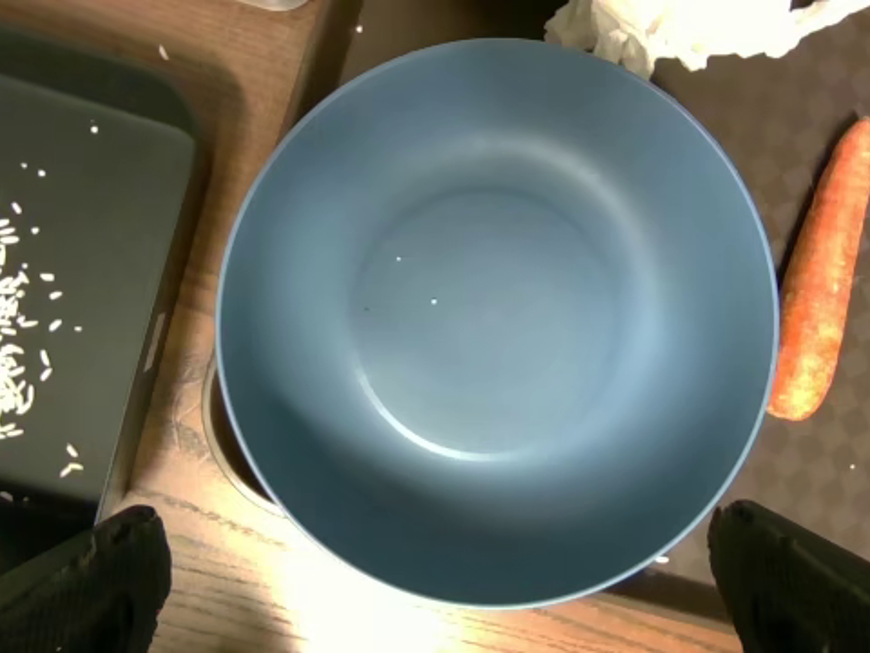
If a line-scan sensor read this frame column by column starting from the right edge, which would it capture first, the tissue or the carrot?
the carrot
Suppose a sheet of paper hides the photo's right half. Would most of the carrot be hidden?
yes
